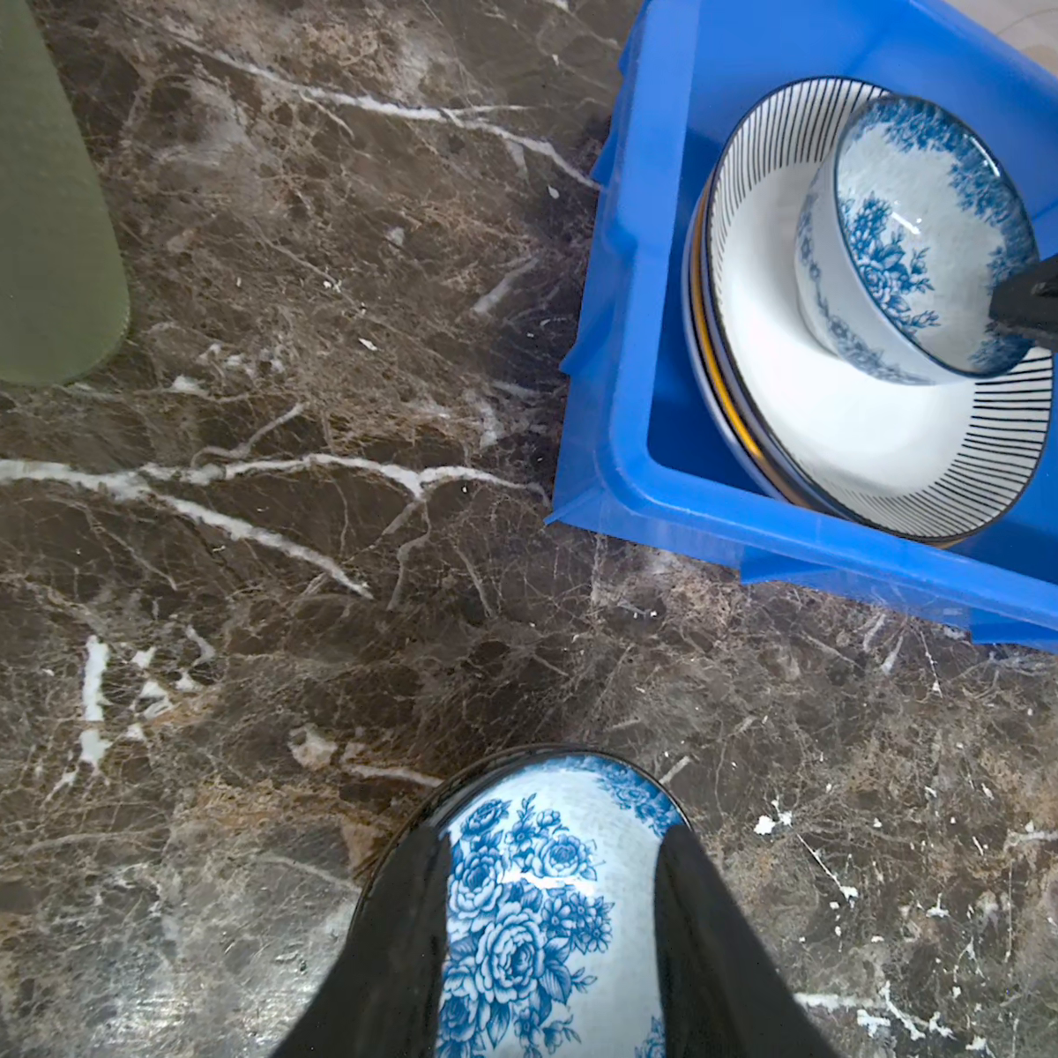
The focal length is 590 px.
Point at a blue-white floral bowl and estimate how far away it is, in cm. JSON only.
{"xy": [911, 226], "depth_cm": 28.3}
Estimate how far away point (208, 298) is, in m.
0.231
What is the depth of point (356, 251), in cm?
25.4
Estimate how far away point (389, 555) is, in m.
0.238
